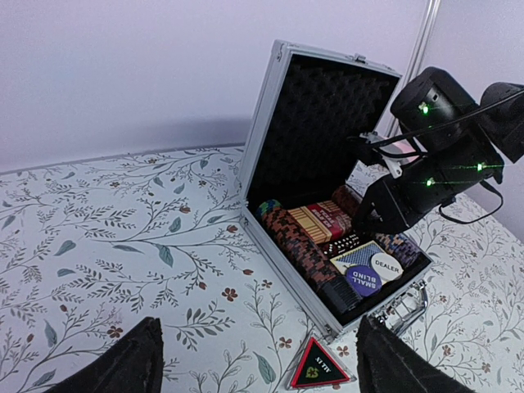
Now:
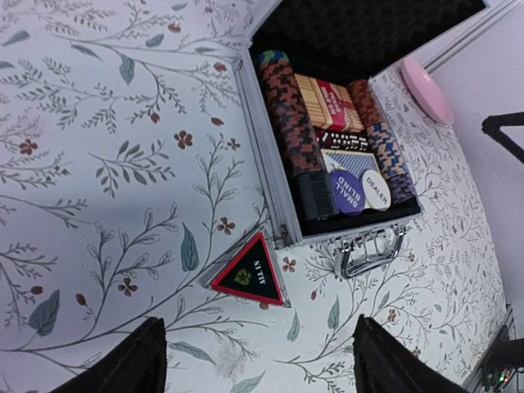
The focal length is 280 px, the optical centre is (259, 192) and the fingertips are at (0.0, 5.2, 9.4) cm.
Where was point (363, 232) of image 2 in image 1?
[389, 302]
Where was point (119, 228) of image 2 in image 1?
[209, 370]
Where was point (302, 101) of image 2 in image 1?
[302, 230]
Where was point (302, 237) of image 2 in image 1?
[342, 327]
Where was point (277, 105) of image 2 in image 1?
[285, 243]
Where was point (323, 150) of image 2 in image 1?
[333, 258]
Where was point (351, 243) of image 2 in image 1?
[383, 314]
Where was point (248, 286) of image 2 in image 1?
[318, 377]
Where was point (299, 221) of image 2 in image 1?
[335, 317]
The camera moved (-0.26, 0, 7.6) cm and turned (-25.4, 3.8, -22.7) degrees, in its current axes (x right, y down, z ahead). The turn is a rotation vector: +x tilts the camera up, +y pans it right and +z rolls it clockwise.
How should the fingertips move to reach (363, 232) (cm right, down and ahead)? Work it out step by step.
Same point in image 1: (389, 302)
Lens distortion: too large to triangulate
Estimated depth ≈ 24.0 cm
Right of the camera ≈ 9.5 cm
Down from the camera ≈ 3.6 cm
Offset = (right, down, depth) - fingertips = (9.5, 3.6, 24.0) - (0.0, 5.2, 9.4) = (9.5, -1.6, 14.6) cm
Between the fingers? no
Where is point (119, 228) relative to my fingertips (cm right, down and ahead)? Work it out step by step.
Same point in image 1: (209, 370)
Lens distortion: too large to triangulate
Estimated depth ≈ 17.3 cm
Right of the camera ≈ -9.5 cm
Down from the camera ≈ 2.4 cm
Offset = (right, down, depth) - fingertips = (-9.5, 2.4, 17.3) - (0.0, 5.2, 9.4) = (-9.5, -2.8, 7.9) cm
Between the fingers? no
